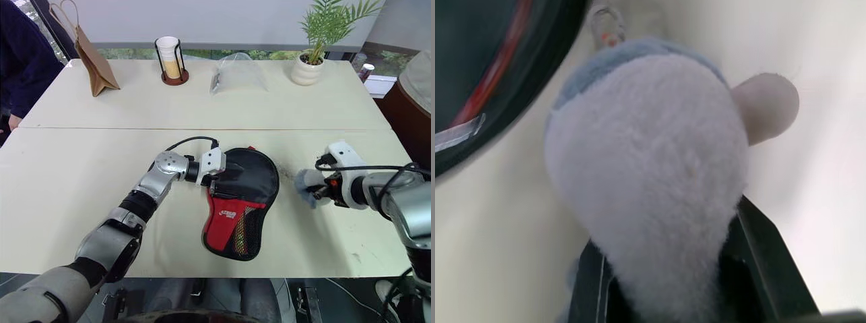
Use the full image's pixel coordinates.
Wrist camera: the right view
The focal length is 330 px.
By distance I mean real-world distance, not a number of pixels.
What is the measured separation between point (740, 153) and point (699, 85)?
1.5 cm

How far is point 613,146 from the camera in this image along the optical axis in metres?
0.06

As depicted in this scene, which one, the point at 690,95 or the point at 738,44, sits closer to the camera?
the point at 690,95

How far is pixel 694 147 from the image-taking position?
61mm

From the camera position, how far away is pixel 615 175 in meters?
0.06

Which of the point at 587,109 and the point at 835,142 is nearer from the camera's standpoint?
the point at 587,109

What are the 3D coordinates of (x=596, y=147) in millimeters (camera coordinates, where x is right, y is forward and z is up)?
(-10, 61, 2)

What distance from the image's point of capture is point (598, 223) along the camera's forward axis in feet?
0.20

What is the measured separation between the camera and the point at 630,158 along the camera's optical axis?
6.0 centimetres

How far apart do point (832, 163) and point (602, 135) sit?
116 millimetres

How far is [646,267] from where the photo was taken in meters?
0.06

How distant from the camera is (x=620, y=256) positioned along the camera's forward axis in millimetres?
60

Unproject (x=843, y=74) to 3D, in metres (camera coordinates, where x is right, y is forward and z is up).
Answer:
(0.081, 0.142, 0.037)

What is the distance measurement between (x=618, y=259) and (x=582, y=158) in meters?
0.02

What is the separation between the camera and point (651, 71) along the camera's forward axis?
0.07 m

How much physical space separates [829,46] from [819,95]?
0.02m
